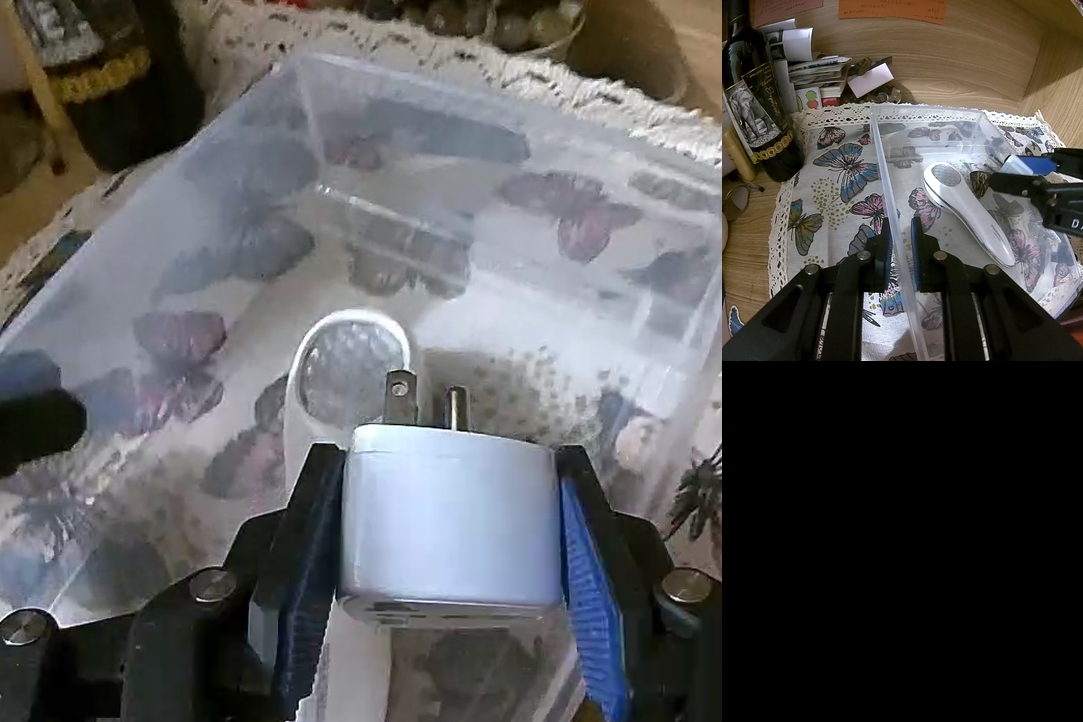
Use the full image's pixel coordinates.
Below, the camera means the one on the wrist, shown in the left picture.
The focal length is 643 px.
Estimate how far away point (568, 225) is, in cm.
20.6
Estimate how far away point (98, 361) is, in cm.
17.5
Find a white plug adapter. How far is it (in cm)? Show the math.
Pixel: (451, 516)
Edge pixels: (341, 498), (559, 498)
Size in pixels = 559 − 341 = 218 px
Physical size ≈ 3.6 cm
Distance = focal length × physical size ÷ size in pixels = 643 × 3.6 ÷ 218 = 10.6 cm
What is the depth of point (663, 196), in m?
0.173
